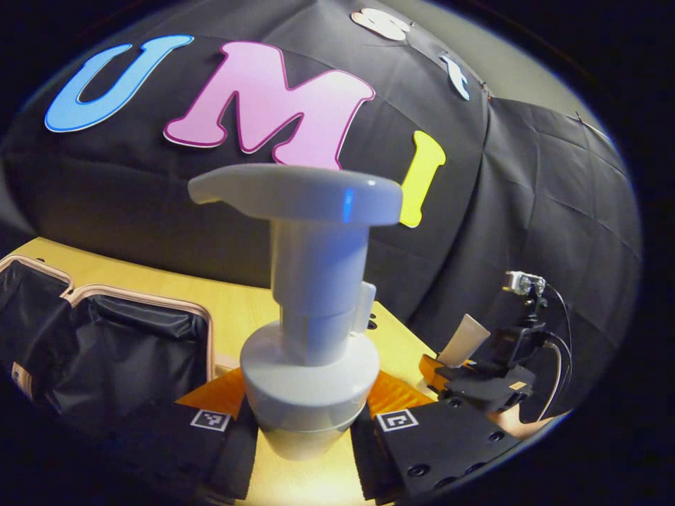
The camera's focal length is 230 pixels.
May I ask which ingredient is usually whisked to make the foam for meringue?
Egg whites
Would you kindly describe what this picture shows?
A fisheye view shows a white pump bottle between gripper fingers above a light wooden table, with an open black-lined bag, another device with a camera, and colourful letters on a black cloth backdrop.
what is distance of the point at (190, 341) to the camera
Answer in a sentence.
The point at (190, 341) sits 0.264 m from the camera.
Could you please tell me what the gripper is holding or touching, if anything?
The gripper is holding a white bottle with a pump top.
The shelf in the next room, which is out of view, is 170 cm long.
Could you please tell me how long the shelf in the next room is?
170 cm
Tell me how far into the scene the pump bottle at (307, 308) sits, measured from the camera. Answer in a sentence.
From where the picture was taken, the pump bottle at (307, 308) is about 0.056 m away.
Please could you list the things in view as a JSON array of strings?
["white pump bottle", "gripper with orange fingers", "square black-and-white markers", "wooden table", "open bag with black lining", "second device with a small camera and cables", "colourful letters", "black cloth backdrop"]
